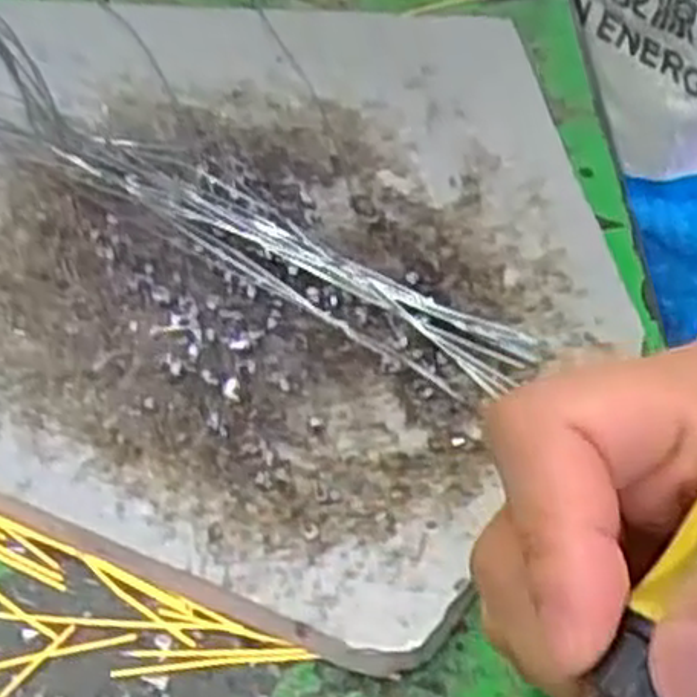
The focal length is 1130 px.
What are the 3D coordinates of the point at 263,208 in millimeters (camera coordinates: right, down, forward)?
(-25, -41, 329)

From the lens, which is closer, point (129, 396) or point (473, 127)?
point (129, 396)

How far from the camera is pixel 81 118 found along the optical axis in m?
0.371

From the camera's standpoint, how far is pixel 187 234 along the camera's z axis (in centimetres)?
31.8

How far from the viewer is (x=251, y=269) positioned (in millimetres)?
308

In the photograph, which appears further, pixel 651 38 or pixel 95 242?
pixel 651 38

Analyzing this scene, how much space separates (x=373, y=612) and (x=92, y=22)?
0.276 meters

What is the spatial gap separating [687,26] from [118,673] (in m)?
0.481

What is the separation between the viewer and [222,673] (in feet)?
0.762

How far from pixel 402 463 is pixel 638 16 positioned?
0.427 m

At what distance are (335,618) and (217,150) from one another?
17.7 centimetres

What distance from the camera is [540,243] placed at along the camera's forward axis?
335 mm

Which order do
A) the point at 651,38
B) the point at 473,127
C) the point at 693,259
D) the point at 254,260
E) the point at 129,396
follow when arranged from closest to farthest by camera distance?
the point at 129,396
the point at 254,260
the point at 473,127
the point at 651,38
the point at 693,259

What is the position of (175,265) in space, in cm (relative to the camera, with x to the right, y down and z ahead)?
(-4.8, -2.3, 31.0)

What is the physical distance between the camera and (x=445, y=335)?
293 mm

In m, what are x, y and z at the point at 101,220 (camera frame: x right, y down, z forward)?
(-0.072, -0.037, 0.325)

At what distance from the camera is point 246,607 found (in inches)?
9.22

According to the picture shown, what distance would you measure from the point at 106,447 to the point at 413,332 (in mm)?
84

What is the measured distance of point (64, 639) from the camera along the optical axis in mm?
233

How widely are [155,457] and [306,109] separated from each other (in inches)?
6.48

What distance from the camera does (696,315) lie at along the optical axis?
696 millimetres

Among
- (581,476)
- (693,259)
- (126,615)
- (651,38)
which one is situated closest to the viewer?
(581,476)

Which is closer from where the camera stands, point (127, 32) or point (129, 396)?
point (129, 396)
